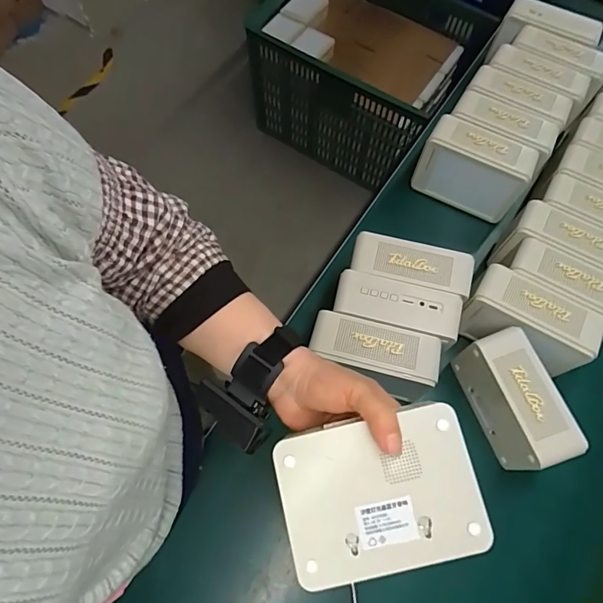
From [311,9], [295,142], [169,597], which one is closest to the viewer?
[169,597]

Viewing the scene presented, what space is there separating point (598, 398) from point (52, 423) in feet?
1.762

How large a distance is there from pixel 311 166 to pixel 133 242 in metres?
1.461

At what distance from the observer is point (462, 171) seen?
58.6 cm

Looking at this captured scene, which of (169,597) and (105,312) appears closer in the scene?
(105,312)

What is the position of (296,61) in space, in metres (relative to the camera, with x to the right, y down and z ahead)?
(-0.013, -0.712, 1.287)

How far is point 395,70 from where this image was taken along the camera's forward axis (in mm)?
1397

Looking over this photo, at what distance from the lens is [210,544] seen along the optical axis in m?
0.493

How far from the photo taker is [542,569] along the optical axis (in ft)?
1.585

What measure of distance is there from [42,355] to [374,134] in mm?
1318

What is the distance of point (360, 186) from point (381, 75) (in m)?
0.362

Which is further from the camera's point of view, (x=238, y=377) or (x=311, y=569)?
(x=238, y=377)

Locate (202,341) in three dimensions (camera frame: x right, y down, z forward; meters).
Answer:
(-0.080, 0.032, 0.358)

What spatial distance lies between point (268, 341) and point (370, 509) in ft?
0.470

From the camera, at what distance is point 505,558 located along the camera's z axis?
0.486 meters

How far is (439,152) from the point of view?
0.575 meters

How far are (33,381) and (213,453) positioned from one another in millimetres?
346

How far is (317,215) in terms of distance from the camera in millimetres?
1778

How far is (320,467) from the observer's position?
31.8 cm

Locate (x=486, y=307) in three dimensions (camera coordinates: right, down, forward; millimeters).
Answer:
(208, 6, 491)

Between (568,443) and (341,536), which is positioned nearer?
(341,536)

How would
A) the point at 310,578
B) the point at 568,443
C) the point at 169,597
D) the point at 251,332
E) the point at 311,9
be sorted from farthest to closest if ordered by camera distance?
the point at 311,9 > the point at 169,597 > the point at 568,443 > the point at 251,332 > the point at 310,578

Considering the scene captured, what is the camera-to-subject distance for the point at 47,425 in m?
0.220
